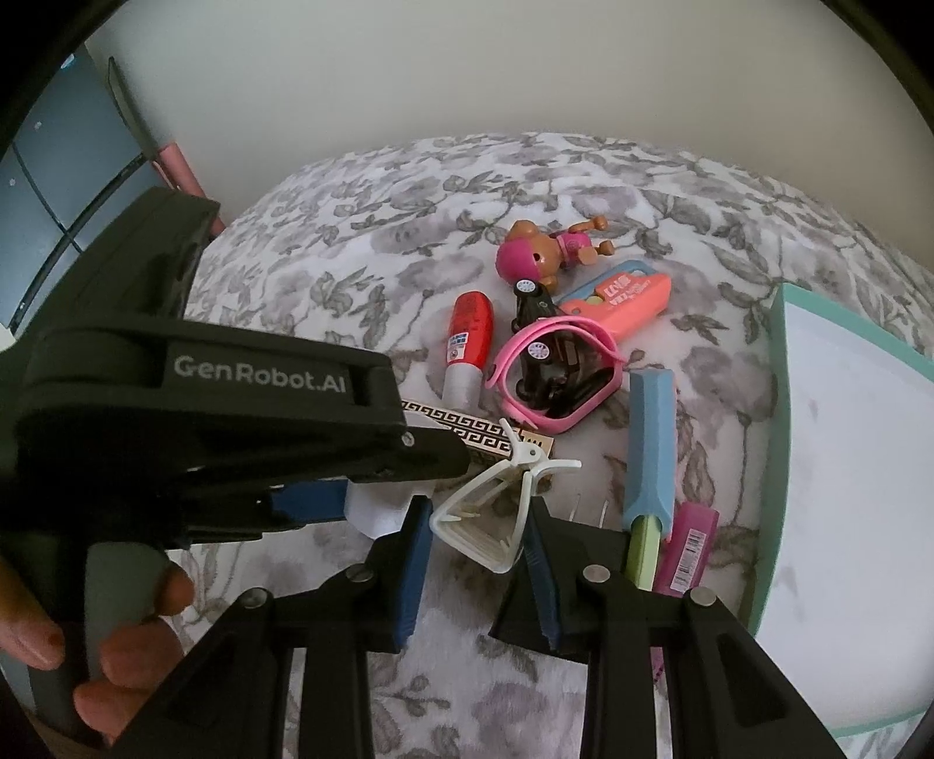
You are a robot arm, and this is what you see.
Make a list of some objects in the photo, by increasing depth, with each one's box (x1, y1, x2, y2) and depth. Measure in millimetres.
light blue plastic tool: [622, 368, 677, 590]; 111 mm
red glue stick: [651, 502, 719, 681]; 116 mm
black toy: [511, 280, 614, 419]; 157 mm
orange and blue eraser: [557, 259, 671, 342]; 175 mm
red glue stick: [441, 291, 493, 412]; 189 mm

